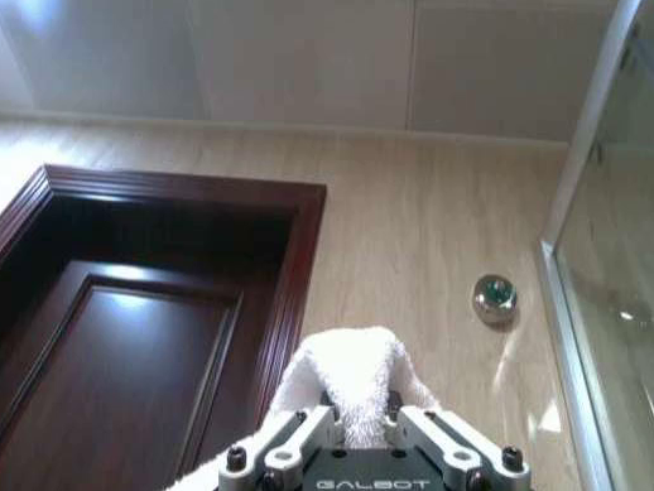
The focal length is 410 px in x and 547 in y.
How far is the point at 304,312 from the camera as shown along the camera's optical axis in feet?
2.839

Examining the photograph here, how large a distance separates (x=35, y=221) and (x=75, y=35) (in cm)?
44.2

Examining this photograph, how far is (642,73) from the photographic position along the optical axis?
0.612 metres

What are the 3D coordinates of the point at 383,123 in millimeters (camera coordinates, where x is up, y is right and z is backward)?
(268, 164, -1196)

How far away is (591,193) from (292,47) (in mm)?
780

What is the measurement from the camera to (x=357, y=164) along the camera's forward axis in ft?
3.774

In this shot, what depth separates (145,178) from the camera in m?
1.125

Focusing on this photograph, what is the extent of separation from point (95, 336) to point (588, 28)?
1.323 meters

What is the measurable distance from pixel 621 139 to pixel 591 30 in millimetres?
430

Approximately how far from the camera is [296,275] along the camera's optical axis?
91.1cm

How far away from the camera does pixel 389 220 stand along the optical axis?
1.012 m

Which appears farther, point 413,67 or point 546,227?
point 413,67

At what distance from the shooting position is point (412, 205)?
104.0cm

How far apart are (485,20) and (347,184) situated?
1.506 ft

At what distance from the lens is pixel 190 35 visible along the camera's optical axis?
3.832 ft

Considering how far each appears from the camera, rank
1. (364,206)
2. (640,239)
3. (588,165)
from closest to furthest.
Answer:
(640,239) → (588,165) → (364,206)

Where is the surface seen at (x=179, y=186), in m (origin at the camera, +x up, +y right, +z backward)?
(0.118, -0.393, -1.099)

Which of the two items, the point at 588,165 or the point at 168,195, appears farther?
the point at 168,195

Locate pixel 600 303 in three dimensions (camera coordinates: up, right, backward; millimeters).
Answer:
(-77, 485, -701)

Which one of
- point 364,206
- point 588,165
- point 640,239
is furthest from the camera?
point 364,206

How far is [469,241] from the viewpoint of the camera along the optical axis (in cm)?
95.4

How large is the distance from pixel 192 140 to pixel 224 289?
42.3 centimetres
